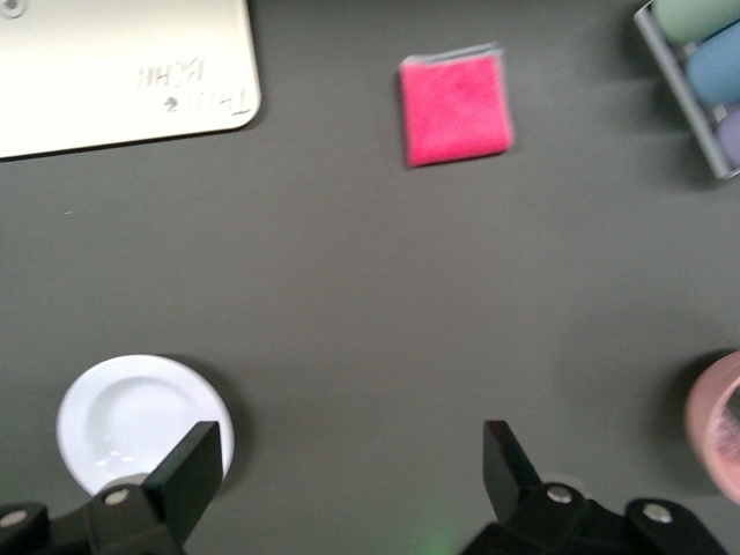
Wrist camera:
Q1. What's the depth of the surface at (613, 100) in this frame in millimetres? Digits only.
A1. 525

Q2. Of the surface at (213, 65) and the surface at (213, 517), which one is farther from the camera?
A2. surface at (213, 517)

Q3. the depth at the surface at (552, 184) in millimetres? Digits only.
A3. 542

Q4. Please report the distance between the lens and the surface at (404, 340). Use millimetres. Digits only.
A4. 577

Q5. distance from camera to the surface at (651, 359) in millimetres? Digits only.
A5. 576

Q6. Tell me the distance between the camera and the surface at (209, 471). Use millimetres. Digits only.
A6. 142

